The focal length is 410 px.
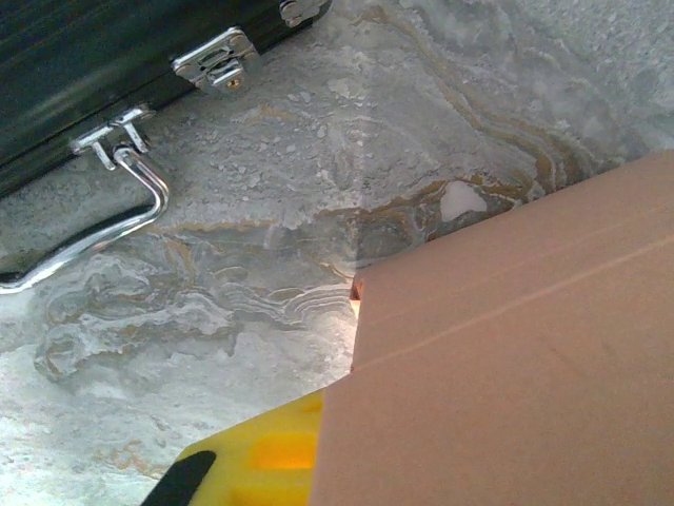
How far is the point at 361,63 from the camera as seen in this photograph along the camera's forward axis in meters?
0.183

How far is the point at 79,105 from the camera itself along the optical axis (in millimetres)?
135

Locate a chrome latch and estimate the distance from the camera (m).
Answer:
(216, 59), 0.143 m

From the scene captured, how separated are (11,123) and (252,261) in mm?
103

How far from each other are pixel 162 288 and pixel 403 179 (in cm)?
12.8

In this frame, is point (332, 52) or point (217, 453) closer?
point (217, 453)

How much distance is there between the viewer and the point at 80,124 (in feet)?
0.475

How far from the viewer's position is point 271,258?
199mm

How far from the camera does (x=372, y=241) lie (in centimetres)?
19.8

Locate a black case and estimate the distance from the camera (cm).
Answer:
(85, 63), 12.5 cm

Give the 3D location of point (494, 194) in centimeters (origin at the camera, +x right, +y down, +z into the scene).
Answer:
(7.2, -2.8, 19.4)

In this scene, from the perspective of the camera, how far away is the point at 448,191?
194 mm

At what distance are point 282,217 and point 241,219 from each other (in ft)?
0.064

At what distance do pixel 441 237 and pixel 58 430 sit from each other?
0.725 feet

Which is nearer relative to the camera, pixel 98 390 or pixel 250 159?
pixel 250 159

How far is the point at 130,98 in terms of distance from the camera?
145 mm

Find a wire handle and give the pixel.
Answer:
(102, 236)

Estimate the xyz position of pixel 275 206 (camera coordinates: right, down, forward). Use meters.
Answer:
(-0.031, -0.022, 0.195)

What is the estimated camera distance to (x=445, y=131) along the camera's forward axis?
189 mm

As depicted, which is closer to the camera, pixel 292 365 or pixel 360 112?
pixel 360 112
